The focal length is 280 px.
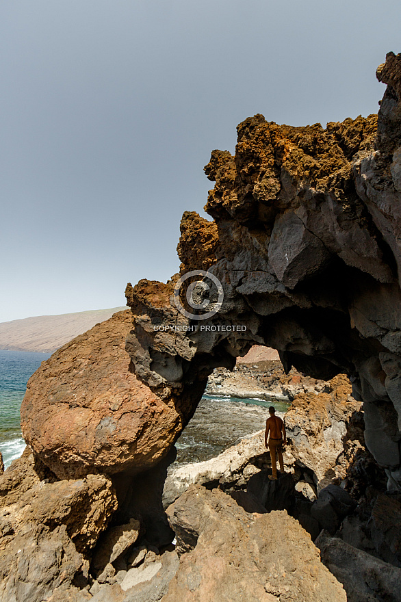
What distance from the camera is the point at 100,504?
602 centimetres

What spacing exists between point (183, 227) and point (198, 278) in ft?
4.70

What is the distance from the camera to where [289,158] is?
4.32m

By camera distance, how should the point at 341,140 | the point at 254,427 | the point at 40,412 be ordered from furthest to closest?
the point at 254,427, the point at 40,412, the point at 341,140

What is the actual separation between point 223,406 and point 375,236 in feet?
96.6

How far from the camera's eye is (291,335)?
6.46 meters

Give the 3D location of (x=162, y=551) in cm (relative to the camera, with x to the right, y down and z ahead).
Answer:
(-101, 667, 746)

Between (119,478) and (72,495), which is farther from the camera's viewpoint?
(119,478)

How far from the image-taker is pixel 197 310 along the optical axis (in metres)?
6.80

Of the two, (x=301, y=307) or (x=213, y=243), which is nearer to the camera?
(x=301, y=307)

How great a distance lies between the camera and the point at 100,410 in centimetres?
632

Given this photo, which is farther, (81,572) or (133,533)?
(133,533)

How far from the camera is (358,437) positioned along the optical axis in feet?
33.0

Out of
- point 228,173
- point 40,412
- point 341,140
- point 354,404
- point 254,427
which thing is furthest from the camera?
point 254,427

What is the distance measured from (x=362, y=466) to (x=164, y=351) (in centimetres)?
742

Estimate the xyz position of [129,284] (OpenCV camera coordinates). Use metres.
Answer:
(-1.92, -0.46, 7.62)

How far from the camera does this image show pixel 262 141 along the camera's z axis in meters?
4.66

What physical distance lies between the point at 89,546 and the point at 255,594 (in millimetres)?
3977

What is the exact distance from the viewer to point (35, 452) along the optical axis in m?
6.62

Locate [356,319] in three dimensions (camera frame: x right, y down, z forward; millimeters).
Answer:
(2733, 329, 4902)

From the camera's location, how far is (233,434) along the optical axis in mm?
20922

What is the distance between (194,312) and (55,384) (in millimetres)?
4011

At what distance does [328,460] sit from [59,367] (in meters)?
10.2
